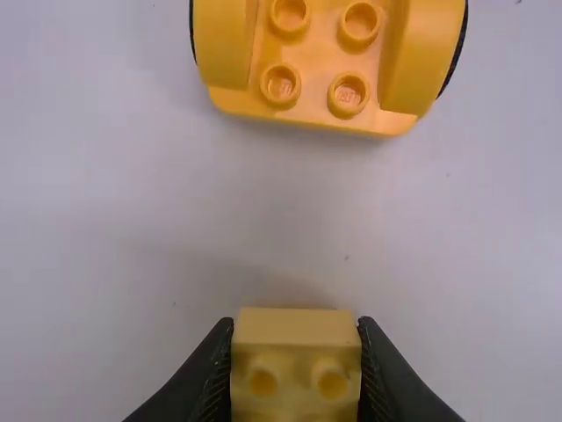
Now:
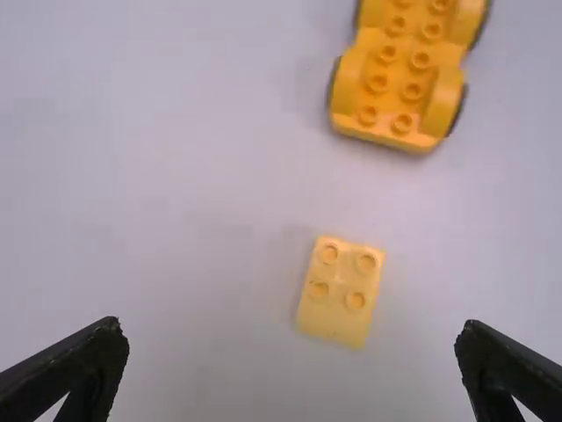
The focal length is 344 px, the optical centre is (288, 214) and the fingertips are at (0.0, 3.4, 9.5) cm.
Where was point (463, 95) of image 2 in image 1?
[461, 22]
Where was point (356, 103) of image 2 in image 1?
[251, 62]
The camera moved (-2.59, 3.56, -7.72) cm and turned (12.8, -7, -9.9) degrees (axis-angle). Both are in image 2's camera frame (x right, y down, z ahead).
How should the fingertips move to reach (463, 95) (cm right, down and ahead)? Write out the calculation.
Same point in image 1: (461, 22)
Lens distortion: small
Corrected for the turn = (461, 22) rotated by (-12.8, 7, 9.9) degrees = (524, 137)
Disparity in x = 524 - 463 = 61 px
Pixels from centre = 524 - 288 = 236 px
Depth = (focal length * move right - pixels from centre * move ahead) / disparity = (344 * (-2.59) - 236 * (-7.72)) / 61 = (-890.96 - (-1821.92)) / 61 = 930.96 / 61 = 15.3 cm
Right of the camera = (x - centre x) * depth / focal length = (463 - 288) * 15.3 / 344 = 7.8 cm
Down from the camera = (y - centre y) * depth / focal length = (95 - 214) * 15.3 / 344 = -5.3 cm
Offset = (right, down, depth) - fingertips = (7.8, -5.3, 15.3) - (0.0, 3.4, 9.5) = (7.8, -8.7, 5.8) cm
Would closing now pinch that exact spot? no
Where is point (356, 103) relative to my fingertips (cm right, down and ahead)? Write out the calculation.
Same point in image 1: (251, 62)
Lens distortion: small
Corrected for the turn = (251, 62) rotated by (-12.8, 7, 9.9) degrees = (313, 147)
Disparity in y = 147 - 103 = 44 px
Pixels from centre = 147 - 214 = -67 px
Depth = (focal length * move down - pixels from centre * move ahead) / disparity = (344 * 3.56 - (-67) * (-7.72)) / 44 = (1224.64 - 517.24) / 44 = 707.4 / 44 = 16.1 cm
Right of the camera = (x - centre x) * depth / focal length = (356 - 288) * 16.1 / 344 = 3.2 cm
Down from the camera = (y - centre y) * depth / focal length = (103 - 214) * 16.1 / 344 = -5.2 cm
Offset = (right, down, depth) - fingertips = (3.2, -5.2, 16.1) - (0.0, 3.4, 9.5) = (3.2, -8.6, 6.6) cm
Would closing now pinch that exact spot? no
